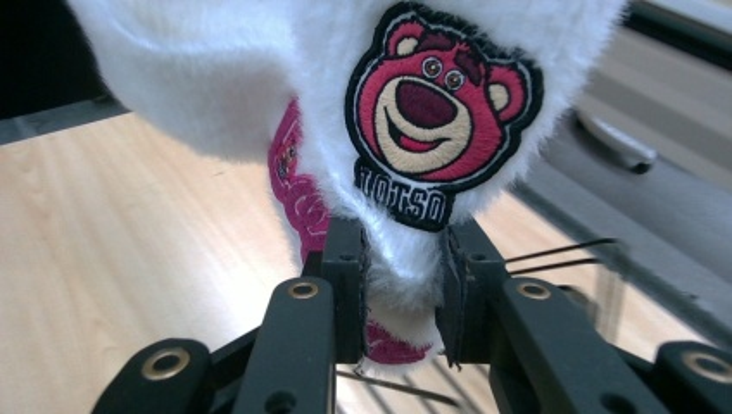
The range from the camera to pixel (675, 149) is 112.2 cm.
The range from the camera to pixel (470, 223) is 9.2 cm.
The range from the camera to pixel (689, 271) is 126.6 cm.
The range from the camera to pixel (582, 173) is 155.5 cm.
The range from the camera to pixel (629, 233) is 135.4 cm.
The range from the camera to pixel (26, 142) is 44.9 cm.
